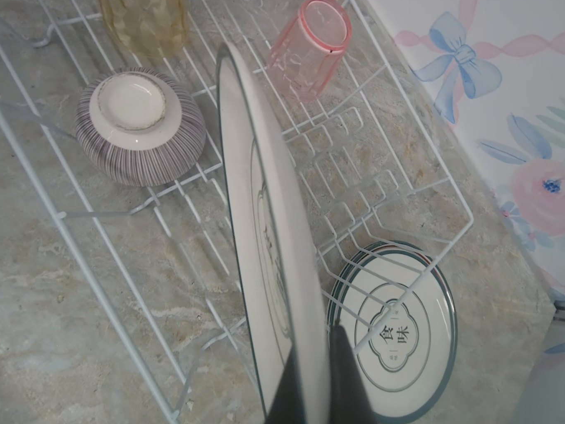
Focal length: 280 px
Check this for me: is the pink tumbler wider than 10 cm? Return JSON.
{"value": false}
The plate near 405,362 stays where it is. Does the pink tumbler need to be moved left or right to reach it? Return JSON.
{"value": "right"}
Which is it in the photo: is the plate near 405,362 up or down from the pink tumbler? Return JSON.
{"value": "down"}
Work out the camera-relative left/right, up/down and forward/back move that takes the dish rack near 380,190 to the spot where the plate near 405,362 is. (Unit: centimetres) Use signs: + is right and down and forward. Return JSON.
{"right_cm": 1.7, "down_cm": 20.4, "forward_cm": -7.0}
